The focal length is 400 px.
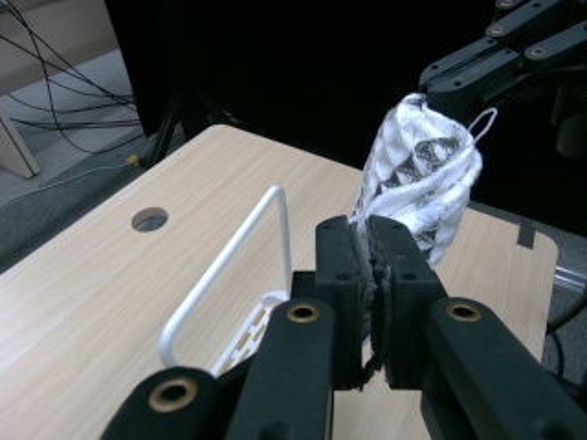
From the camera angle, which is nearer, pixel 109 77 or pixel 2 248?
pixel 2 248

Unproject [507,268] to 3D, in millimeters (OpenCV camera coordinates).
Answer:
(275, 63, 490)

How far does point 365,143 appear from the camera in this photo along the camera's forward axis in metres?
1.376

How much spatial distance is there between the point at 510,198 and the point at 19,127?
81.80 inches

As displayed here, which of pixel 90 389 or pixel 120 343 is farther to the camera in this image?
pixel 120 343

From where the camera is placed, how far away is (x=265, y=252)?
523mm

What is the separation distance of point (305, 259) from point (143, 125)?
1.317 meters

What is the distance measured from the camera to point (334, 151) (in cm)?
146.9

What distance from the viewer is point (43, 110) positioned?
6.400 feet

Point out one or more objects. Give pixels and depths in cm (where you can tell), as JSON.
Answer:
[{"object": "white wire rack", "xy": [233, 266]}, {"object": "cloth", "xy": [424, 175], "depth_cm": 14.3}]

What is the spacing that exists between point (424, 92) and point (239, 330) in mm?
332

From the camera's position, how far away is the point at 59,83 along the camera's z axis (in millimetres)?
2116

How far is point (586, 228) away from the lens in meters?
1.139

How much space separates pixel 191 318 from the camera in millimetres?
457

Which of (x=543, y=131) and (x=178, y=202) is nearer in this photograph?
(x=178, y=202)

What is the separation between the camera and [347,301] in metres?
0.069

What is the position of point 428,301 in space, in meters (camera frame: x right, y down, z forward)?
(0.023, 0.014, 0.067)

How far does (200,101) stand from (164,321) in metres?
1.242
